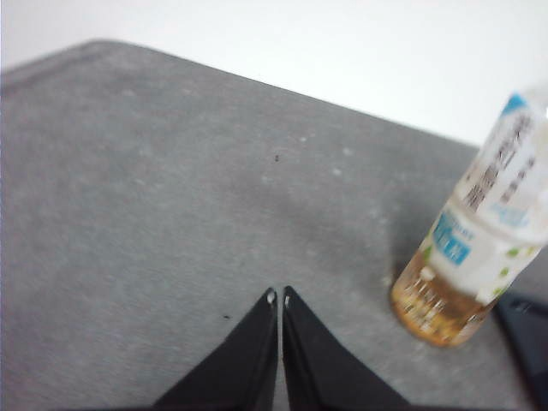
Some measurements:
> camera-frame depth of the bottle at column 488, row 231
The camera is separated from the bottle at column 488, row 231 by 23.6 cm.
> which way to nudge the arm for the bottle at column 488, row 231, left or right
To reach the bottle at column 488, row 231, the hand has to go right.
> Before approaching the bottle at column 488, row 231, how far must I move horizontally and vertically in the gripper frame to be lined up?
To line the gripper up with the bottle at column 488, row 231 in its own frame, it should move 12.4 cm right and 2.6 cm down.
